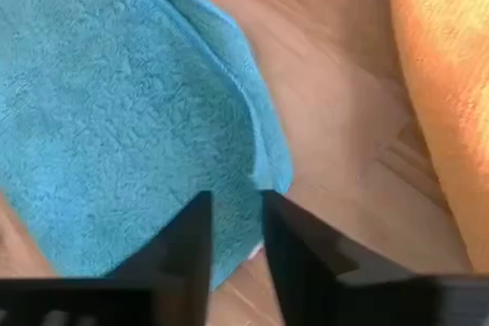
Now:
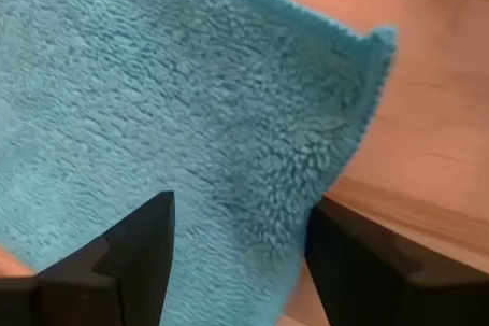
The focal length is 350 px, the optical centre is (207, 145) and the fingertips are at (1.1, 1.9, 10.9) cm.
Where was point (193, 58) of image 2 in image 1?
[203, 120]
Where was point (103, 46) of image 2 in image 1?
[143, 80]
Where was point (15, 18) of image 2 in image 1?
[84, 28]
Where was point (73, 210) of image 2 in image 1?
[70, 182]
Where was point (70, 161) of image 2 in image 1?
[83, 147]
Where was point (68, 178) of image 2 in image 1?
[76, 157]
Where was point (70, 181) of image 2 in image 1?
[77, 160]
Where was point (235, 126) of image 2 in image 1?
[213, 175]
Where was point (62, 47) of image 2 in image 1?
[112, 65]
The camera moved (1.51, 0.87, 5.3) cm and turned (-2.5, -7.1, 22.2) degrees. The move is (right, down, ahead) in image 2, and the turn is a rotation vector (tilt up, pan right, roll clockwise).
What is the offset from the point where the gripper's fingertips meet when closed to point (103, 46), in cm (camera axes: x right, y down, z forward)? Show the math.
In image 1: (143, 80)
Lens distortion: small
Corrected for the turn = (143, 80) rotated by (2.5, 7.1, -22.2) degrees = (163, 86)
Disparity in x = 163 - 103 = 60 px
Pixels from centre = 163 - 207 = -44 px
Depth = (focal length * move right - pixels from centre * move ahead) / disparity = (350 * 1.51 - (-44) * 5.3) / 60 = (528.5 - (-233.2)) / 60 = 761.7 / 60 = 12.7 cm
Right of the camera = (x - centre x) * depth / focal length = (103 - 207) * 12.7 / 350 = -3.8 cm
Down from the camera = (y - centre y) * depth / focal length = (46 - 145) * 12.7 / 350 = -3.6 cm
From the fingertips = (right, down, depth) - fingertips = (-3.8, -3.6, 12.7) - (1.1, 1.9, 10.9) = (-4.9, -5.5, 1.8) cm
Between the fingers? no
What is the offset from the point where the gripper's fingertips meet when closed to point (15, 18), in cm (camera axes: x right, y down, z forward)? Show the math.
In image 1: (84, 28)
Lens distortion: small
Corrected for the turn = (84, 28) rotated by (2.5, 7.1, -22.2) degrees = (92, 62)
Disparity in x = 92 - 15 = 77 px
Pixels from centre = 92 - 207 = -115 px
Depth = (focal length * move right - pixels from centre * move ahead) / disparity = (350 * 1.51 - (-115) * 5.3) / 77 = (528.5 - (-609.5)) / 77 = 1138 / 77 = 14.8 cm
Right of the camera = (x - centre x) * depth / focal length = (15 - 207) * 14.8 / 350 = -8.1 cm
Down from the camera = (y - centre y) * depth / focal length = (18 - 145) * 14.8 / 350 = -5.4 cm
From the fingertips = (right, down, depth) - fingertips = (-8.1, -5.4, 14.8) - (1.1, 1.9, 10.9) = (-9.2, -7.3, 3.9) cm
Between the fingers? no
